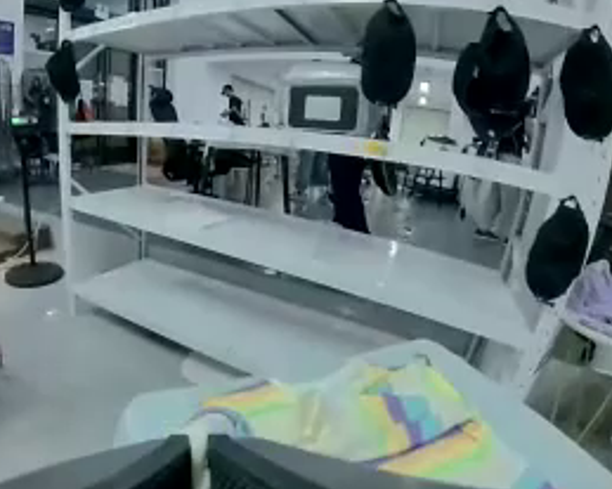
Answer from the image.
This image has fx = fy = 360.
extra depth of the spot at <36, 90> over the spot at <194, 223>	2.3 metres
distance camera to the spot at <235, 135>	1.1 metres
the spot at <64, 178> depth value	1.4 metres
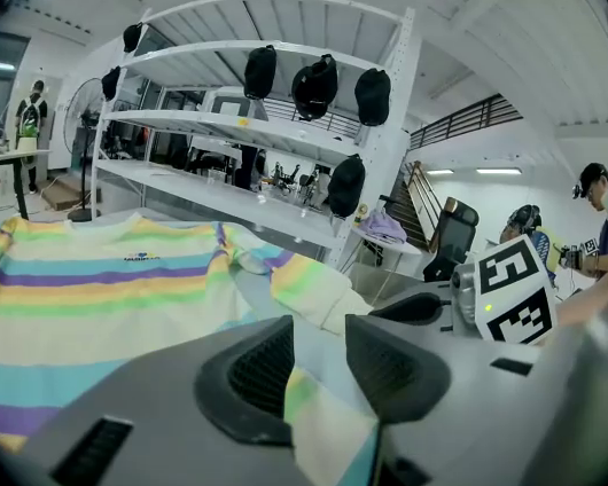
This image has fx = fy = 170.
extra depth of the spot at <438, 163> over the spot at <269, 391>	4.2 metres
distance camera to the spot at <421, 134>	4.3 metres
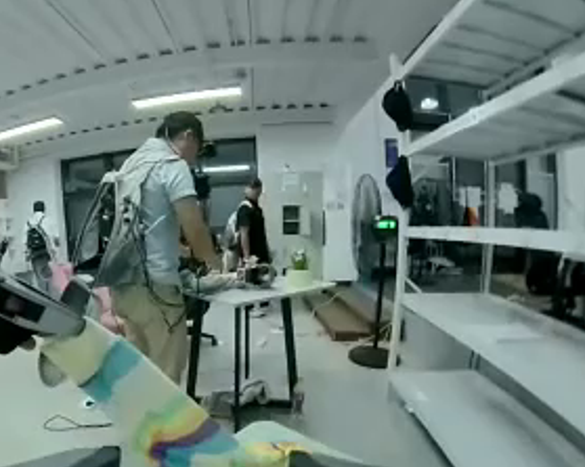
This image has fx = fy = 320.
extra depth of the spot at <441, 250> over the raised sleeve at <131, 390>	5.2 metres
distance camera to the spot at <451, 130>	1.3 metres
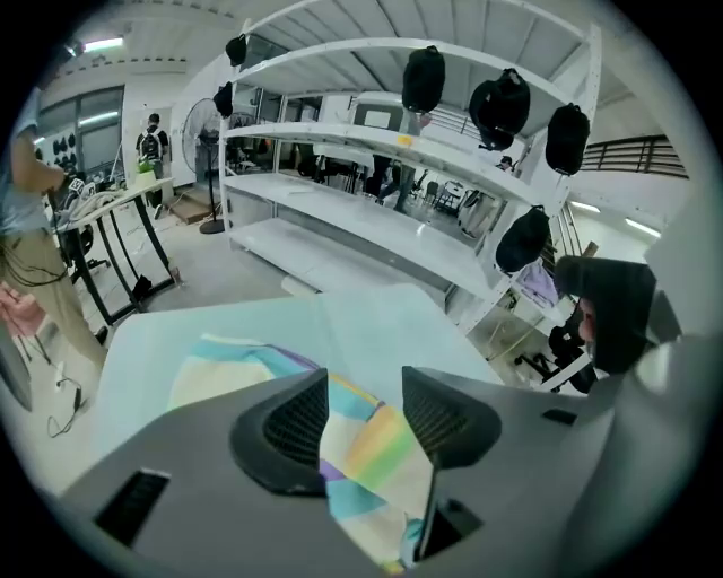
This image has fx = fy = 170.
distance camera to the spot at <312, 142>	1.1 metres
